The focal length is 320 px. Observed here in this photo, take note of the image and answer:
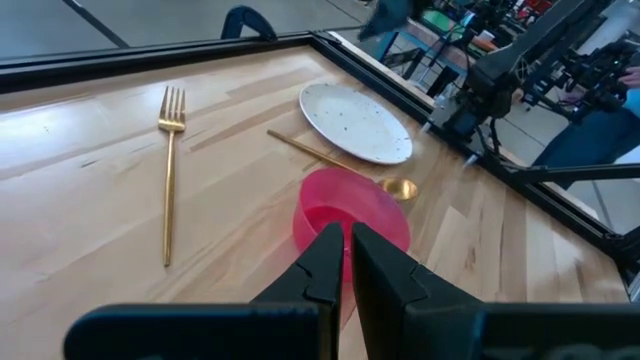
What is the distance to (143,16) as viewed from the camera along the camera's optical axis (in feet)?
7.84

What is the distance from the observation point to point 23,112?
11.39 inches

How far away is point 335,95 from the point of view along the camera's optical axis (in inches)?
23.32

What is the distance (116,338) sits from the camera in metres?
0.04

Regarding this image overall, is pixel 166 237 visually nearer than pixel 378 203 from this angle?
Yes

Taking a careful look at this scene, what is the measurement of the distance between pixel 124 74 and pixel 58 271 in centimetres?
26.0

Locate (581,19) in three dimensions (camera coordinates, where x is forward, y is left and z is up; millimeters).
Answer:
(537, -433, 274)

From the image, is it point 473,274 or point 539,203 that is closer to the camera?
point 473,274

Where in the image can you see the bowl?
(349, 216)

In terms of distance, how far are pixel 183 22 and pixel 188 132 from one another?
2.75 metres

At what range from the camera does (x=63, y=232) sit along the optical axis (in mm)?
234

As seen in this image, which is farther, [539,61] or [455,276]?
[539,61]

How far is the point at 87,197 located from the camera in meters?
0.26

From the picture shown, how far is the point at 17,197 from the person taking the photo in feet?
0.78

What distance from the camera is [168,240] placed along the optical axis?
26.2 centimetres

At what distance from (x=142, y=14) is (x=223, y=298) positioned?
284.9 centimetres

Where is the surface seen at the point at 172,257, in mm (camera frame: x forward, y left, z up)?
(255, 119, -59)

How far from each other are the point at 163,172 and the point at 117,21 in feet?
8.22
